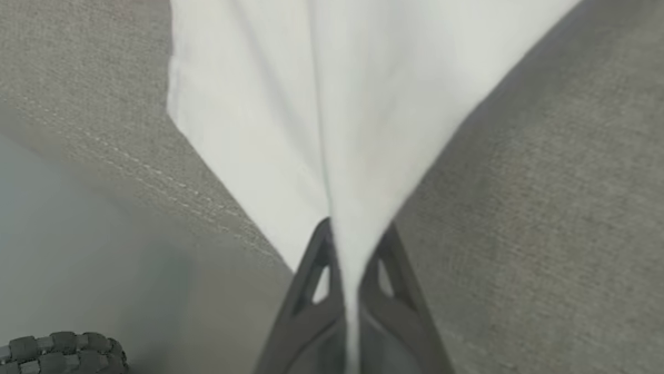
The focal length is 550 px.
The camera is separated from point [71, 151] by 20.8 centimeters.
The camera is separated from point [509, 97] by 11.6 centimeters.
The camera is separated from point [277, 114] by 13.7 centimeters.
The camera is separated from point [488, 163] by 12.0 centimeters.
